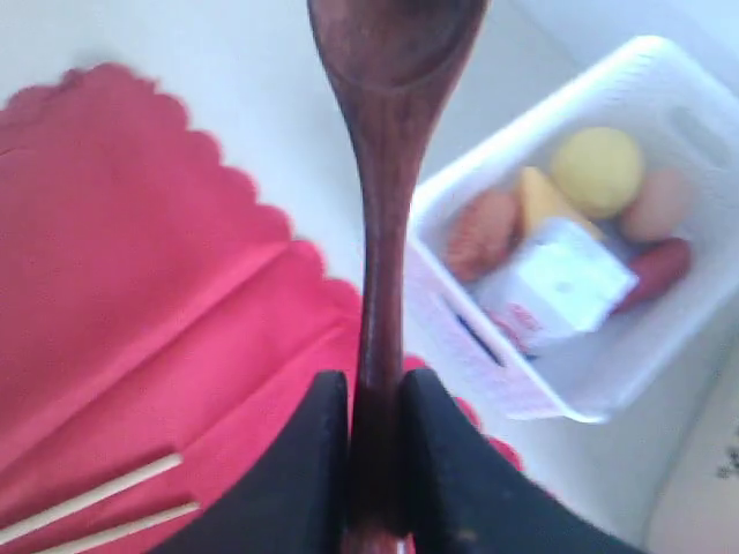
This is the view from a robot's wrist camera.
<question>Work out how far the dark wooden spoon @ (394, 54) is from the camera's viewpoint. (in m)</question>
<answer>0.108 metres.</answer>
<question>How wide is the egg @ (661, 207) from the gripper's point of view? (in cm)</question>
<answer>3.3 centimetres.</answer>
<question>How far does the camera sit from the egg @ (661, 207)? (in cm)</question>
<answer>37.4 centimetres.</answer>
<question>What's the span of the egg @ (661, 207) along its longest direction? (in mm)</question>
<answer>54 millimetres.</answer>
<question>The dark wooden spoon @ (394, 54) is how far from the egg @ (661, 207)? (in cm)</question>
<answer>32.5 centimetres.</answer>
